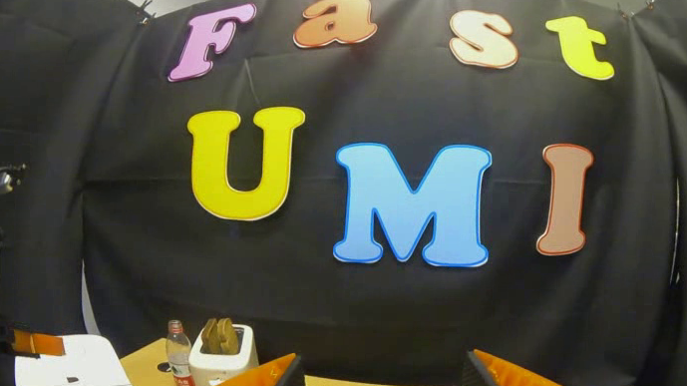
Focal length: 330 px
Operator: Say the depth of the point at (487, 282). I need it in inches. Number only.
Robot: 26
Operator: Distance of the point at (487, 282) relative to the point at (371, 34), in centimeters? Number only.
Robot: 78
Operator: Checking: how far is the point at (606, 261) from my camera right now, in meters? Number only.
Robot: 0.59
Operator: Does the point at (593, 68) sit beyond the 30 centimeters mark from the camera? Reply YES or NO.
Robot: YES
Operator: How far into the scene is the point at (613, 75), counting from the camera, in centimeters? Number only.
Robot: 65
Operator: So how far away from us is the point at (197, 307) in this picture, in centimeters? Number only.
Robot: 76
